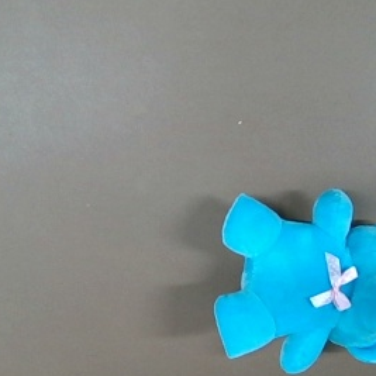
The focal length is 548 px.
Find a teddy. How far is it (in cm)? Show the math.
Pixel: (317, 283)
Edge pixels: (313, 204), (322, 349)
Size in the image = sqrt((322 - 313)^2 + (349 - 204)^2) = 145 px
True size: about 13.9 cm
Distance from the camera = focal length * true size / size in the image = 548 * 13.9 / 145 = 52.5 cm
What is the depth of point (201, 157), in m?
0.530
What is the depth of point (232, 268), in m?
0.561
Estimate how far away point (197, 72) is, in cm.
51.7
